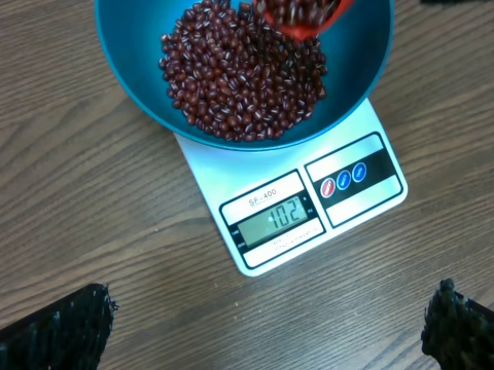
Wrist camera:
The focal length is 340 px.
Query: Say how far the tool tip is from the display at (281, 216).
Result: 0.165 m
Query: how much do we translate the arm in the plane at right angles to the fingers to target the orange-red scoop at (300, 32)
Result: right 0.013 m, then up 0.068 m
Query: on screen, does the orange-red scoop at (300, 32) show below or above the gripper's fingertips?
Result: above
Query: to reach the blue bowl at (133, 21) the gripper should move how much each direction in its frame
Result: left 0.090 m, then up 0.074 m, then forward 0.164 m
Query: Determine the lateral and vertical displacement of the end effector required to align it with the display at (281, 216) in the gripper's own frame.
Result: right 0.006 m, then down 0.063 m
